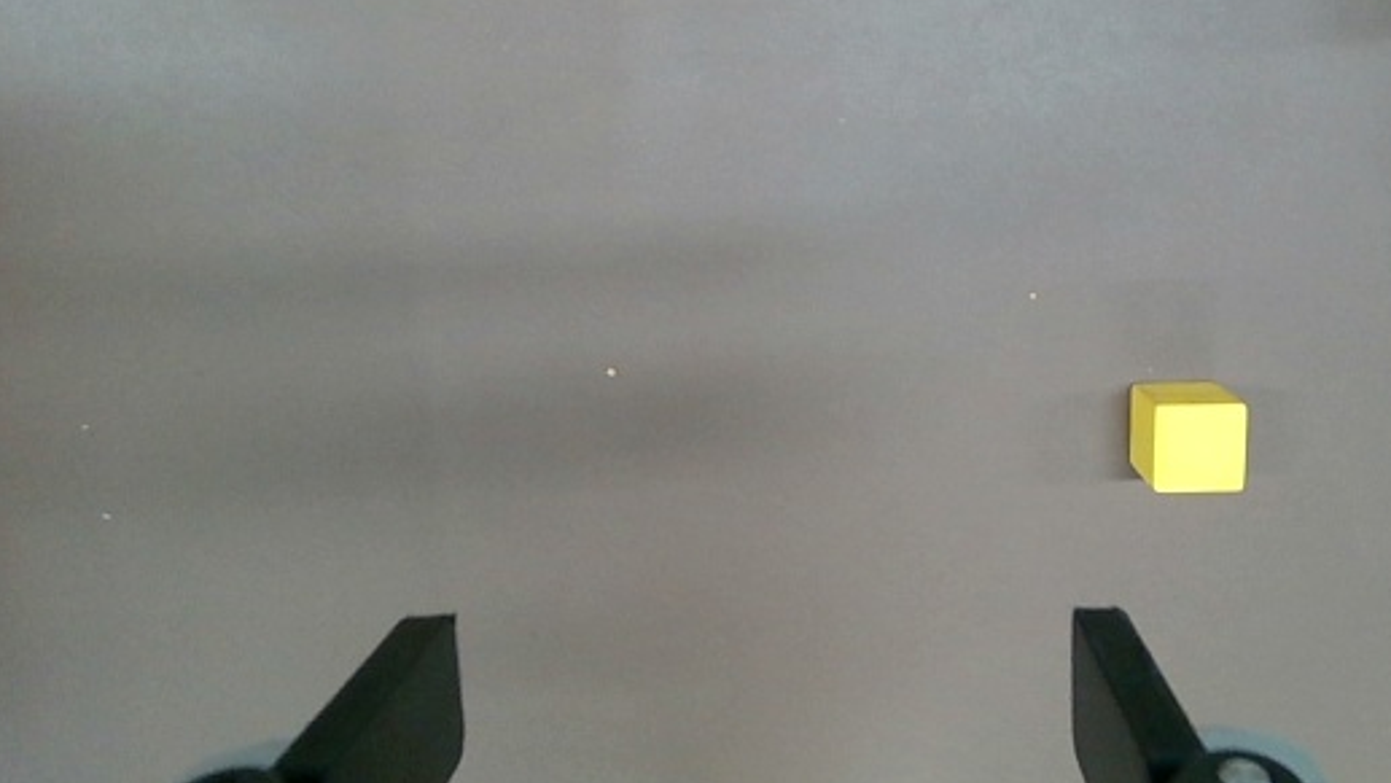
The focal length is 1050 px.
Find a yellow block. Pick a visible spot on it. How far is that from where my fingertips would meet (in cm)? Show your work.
Where the fingertips would meet: pixel (766, 630), depth ≈ 16.4 cm
Yellow block: pixel (1190, 423), depth ≈ 55.9 cm
Forward = object depth − fingertip depth = 55.9 − 16.4 = 39.5 cm
Right of the fingertips ≈ 20.2 cm
Down from the fingertips ≈ 3.3 cm
Distance = √(forward² + right² + down²) = √(39.5² + 20.2² + 3.3²) = 44.5 cm
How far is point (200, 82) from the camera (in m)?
0.582
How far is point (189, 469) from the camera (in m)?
0.612
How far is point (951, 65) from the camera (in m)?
0.582
